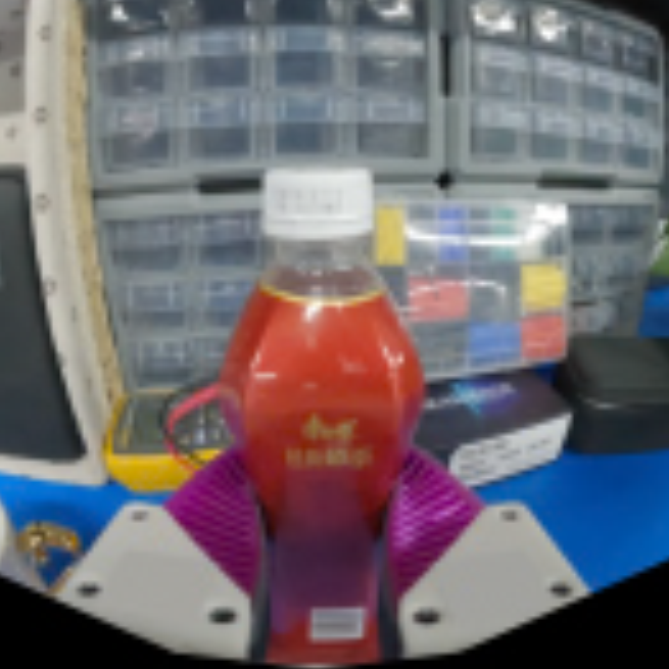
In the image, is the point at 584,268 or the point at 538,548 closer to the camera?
the point at 538,548

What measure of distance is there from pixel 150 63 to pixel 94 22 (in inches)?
2.40

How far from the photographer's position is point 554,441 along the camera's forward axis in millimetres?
304

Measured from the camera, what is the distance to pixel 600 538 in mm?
238

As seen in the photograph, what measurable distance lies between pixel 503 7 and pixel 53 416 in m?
0.47

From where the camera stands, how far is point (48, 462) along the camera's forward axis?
286 mm

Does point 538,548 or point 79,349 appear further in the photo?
point 79,349

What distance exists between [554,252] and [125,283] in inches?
13.72

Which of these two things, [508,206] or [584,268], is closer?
[508,206]

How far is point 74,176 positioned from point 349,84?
21.2 cm

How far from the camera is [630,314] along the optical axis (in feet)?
1.42

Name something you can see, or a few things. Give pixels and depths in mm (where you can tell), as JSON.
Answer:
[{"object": "black box", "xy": [656, 395], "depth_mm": 275}, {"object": "white cap", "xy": [319, 206]}, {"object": "red bottle", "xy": [319, 385]}]

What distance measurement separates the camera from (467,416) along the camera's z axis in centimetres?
30.5

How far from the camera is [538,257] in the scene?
32.7cm

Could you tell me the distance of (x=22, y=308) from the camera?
0.750 ft

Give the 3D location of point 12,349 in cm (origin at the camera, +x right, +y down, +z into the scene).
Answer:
(-21.0, 1.9, 23.8)

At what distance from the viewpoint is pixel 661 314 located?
560 mm

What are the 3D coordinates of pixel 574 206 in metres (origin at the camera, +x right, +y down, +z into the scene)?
(0.230, -0.112, 0.367)
